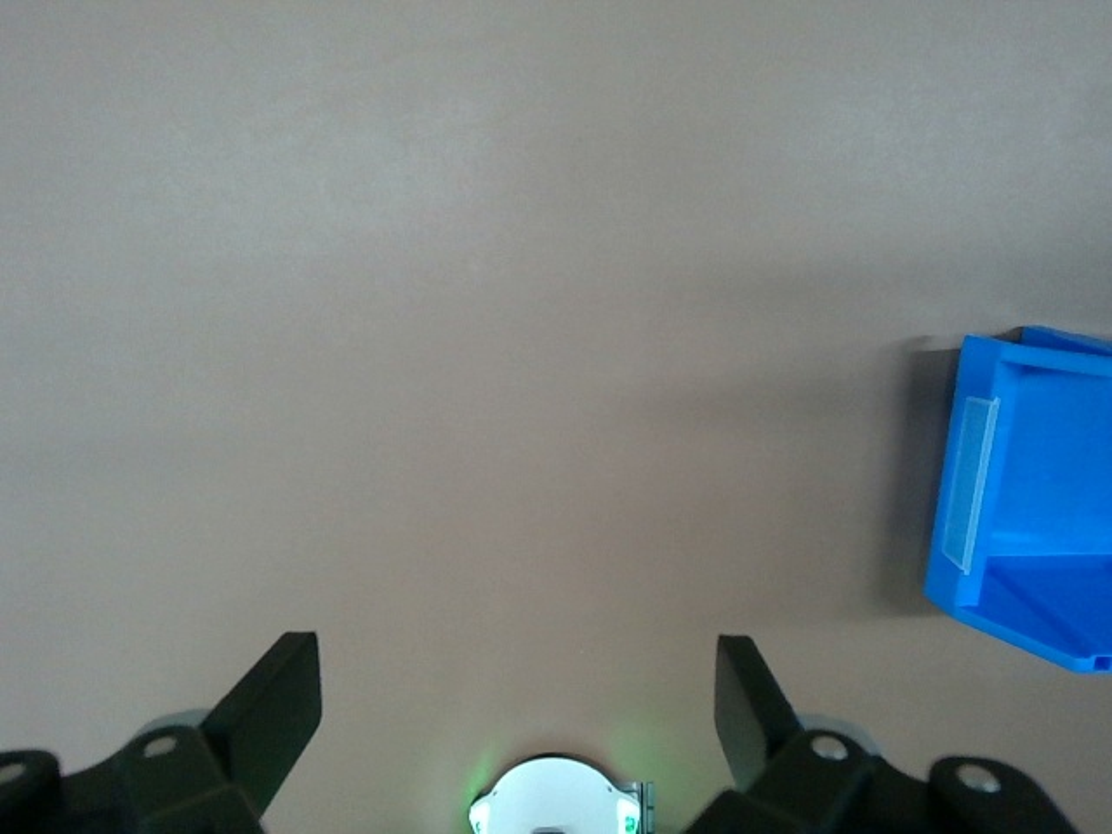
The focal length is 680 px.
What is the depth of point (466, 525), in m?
0.652
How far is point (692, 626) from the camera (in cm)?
67.1
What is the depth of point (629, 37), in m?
0.525
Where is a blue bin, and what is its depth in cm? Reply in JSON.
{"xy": [1020, 546], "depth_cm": 63.0}
